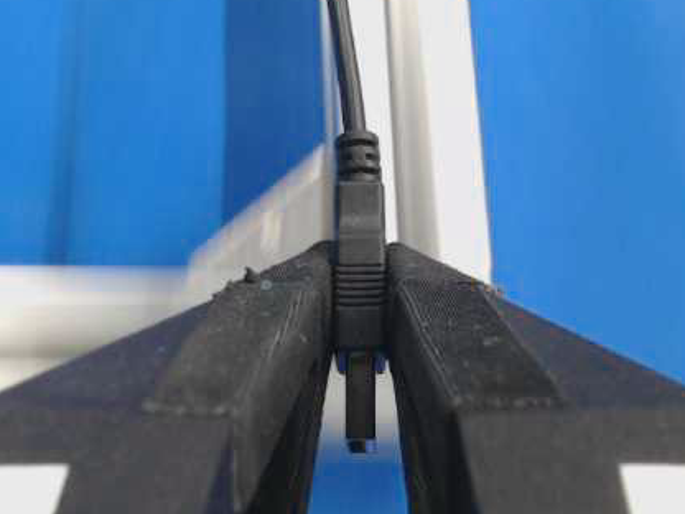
### How much distance separates the camera from the spot at column 18, row 219?
A. 207 millimetres
B. 427 millimetres
A. 207 millimetres

### How much distance separates the camera from the spot at column 285, row 88?
A. 65 millimetres
B. 229 millimetres
C. 150 millimetres
D. 99 millimetres
B. 229 millimetres

### How much distance separates the camera from the spot at column 644, row 242?
A. 225 millimetres
B. 460 millimetres
A. 225 millimetres

### How much distance separates the camera from the spot at column 608, row 254?
A. 44 millimetres
B. 222 millimetres
C. 130 millimetres
D. 76 millimetres
B. 222 millimetres

### How much distance separates the camera from the spot at column 231, row 30?
A. 668 millimetres
B. 396 millimetres
C. 234 millimetres
C. 234 millimetres

### How much distance separates the camera from the spot at column 221, row 70?
A. 142 millimetres
B. 229 millimetres
B. 229 millimetres

### Need depth of the spot at column 284, row 22 from the camera.
A. 1048 millimetres
B. 237 millimetres
C. 498 millimetres
D. 113 millimetres
B. 237 millimetres

### I want to know how far the spot at column 608, row 254 is from the spot at column 284, row 22.
A. 137 millimetres
B. 88 millimetres
B. 88 millimetres

